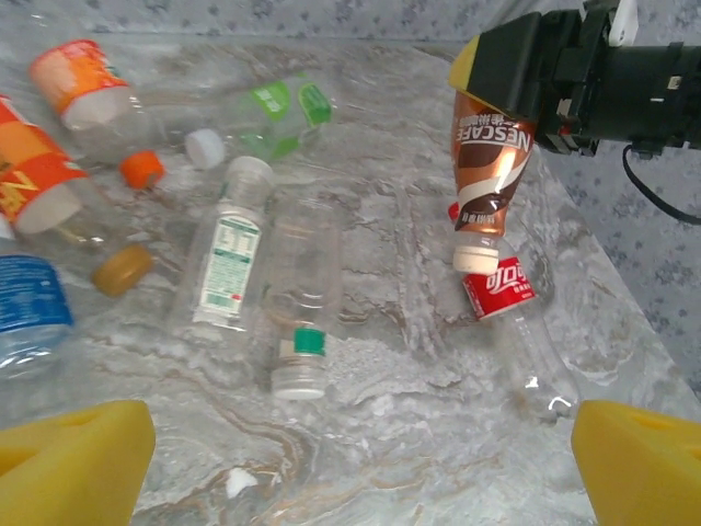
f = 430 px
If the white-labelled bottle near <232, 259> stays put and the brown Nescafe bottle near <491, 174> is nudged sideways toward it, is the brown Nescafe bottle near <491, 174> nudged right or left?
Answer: left
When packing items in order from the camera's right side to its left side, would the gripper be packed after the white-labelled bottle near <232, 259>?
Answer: no
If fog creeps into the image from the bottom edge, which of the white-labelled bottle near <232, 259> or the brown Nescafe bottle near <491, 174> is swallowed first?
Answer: the white-labelled bottle
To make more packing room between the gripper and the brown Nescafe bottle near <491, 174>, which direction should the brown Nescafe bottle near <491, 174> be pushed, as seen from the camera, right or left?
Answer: right
